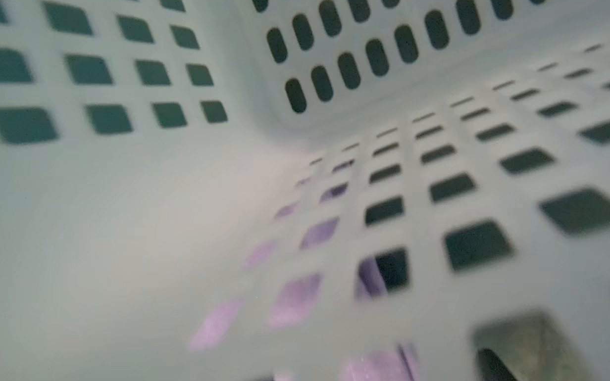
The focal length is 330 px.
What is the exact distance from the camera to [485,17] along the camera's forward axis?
103mm

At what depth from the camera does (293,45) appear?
0.124 meters

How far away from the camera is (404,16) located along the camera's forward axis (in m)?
0.111

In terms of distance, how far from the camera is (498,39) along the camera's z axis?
0.337 ft

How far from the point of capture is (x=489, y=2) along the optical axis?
0.336 feet

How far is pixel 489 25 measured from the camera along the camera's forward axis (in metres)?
0.103

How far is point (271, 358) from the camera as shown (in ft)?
0.210

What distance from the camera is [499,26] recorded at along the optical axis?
0.336ft

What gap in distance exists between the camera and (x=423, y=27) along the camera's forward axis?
0.110 m

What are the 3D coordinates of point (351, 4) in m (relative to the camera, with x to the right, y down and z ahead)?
(0.017, -0.062, 0.115)

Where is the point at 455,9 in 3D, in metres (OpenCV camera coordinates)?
(0.052, -0.059, 0.106)
